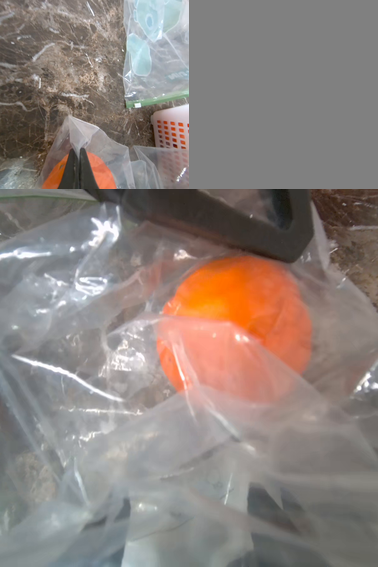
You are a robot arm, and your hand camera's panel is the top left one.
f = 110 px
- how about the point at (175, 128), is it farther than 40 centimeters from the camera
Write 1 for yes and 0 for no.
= 0
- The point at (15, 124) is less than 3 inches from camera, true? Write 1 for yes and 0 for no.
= 0
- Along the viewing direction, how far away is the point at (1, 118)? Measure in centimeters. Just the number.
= 9.8
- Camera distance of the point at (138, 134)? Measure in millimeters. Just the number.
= 255
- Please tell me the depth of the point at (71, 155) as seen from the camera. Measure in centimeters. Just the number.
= 8.1
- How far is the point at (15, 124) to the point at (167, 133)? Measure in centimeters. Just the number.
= 28.5
